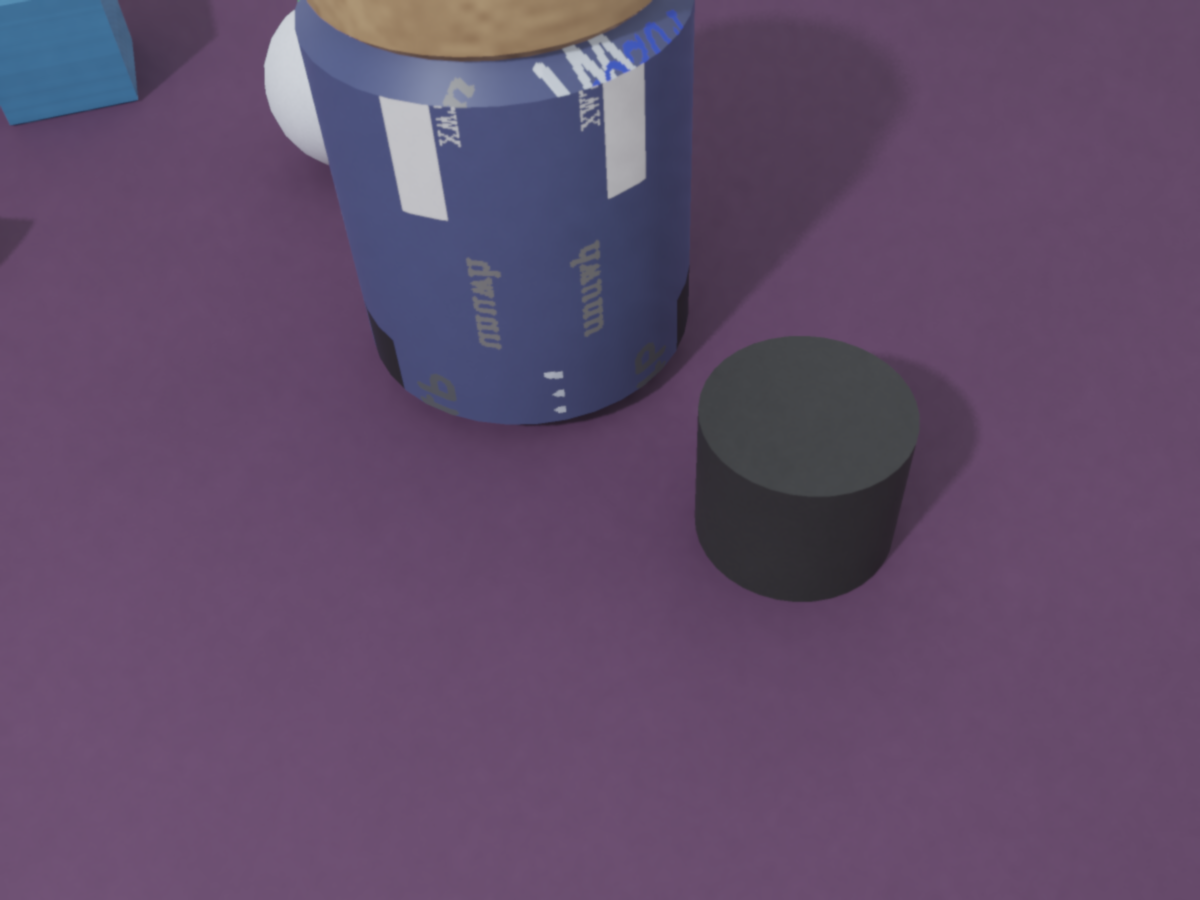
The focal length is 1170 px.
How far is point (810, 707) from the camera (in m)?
0.200
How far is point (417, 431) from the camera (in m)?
0.246
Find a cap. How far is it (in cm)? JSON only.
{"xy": [802, 466], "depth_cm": 19.5}
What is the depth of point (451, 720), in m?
0.201
